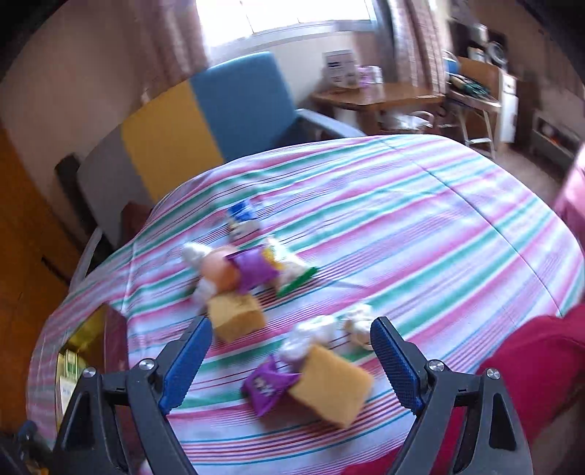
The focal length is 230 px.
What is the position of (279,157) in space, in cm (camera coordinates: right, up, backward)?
(-2.6, 22.7, -48.4)

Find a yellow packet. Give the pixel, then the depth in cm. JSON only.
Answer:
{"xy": [329, 387], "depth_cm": 16.8}

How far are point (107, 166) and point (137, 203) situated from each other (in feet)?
0.835

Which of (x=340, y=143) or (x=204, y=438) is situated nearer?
(x=204, y=438)

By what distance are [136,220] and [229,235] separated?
2.294ft

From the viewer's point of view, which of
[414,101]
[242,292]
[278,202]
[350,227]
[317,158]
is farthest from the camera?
[414,101]

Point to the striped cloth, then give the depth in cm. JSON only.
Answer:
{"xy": [421, 227], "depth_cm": 29.7}

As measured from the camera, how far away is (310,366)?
0.619 ft

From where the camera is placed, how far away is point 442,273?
0.240 meters

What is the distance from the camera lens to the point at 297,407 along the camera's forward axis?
7.53 inches

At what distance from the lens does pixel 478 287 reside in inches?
8.15

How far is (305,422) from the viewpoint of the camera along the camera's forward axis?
0.179 metres

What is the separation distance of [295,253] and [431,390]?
0.283 metres

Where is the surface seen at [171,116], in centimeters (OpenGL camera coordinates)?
(-50.2, 59.0, -71.6)

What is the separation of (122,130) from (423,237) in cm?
116.1

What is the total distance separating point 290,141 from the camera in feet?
2.936

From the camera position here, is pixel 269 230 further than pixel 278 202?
No

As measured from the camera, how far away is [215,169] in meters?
0.479

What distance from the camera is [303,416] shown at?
183mm
